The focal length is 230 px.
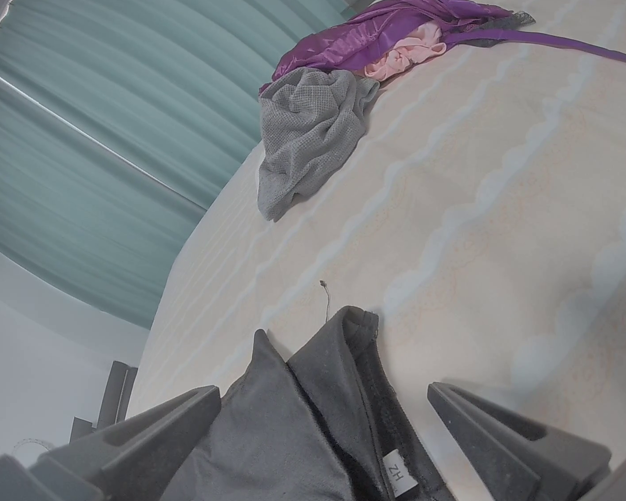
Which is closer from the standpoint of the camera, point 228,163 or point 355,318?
point 355,318

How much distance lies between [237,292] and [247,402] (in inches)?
6.67

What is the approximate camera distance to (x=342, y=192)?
0.229 m

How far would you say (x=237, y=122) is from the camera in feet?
4.200

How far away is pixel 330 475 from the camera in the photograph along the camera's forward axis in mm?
80

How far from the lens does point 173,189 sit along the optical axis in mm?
1411

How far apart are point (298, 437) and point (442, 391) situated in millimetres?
85

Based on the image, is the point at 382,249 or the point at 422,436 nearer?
the point at 422,436

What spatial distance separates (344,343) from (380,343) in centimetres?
2.1

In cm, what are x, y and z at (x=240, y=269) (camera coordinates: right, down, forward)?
(-11.0, 2.7, 34.0)

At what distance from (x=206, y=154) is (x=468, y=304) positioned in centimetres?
158.7

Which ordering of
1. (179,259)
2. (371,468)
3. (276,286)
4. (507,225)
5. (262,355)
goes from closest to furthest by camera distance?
1. (371,468)
2. (507,225)
3. (262,355)
4. (276,286)
5. (179,259)

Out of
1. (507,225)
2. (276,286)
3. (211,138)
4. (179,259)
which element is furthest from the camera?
(211,138)

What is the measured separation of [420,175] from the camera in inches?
6.31

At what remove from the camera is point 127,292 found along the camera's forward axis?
71.68 inches

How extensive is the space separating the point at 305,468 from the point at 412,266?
13.0 cm

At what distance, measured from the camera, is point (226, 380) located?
214mm

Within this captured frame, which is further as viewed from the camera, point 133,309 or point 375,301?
point 133,309

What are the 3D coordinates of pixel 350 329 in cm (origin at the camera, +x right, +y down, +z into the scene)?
(2.1, 4.3, 12.1)

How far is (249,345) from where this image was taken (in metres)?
0.213

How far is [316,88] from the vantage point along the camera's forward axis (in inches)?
9.35

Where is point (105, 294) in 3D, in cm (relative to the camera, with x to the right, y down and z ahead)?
(-204.3, 37.4, 176.8)

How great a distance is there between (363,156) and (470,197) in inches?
5.53
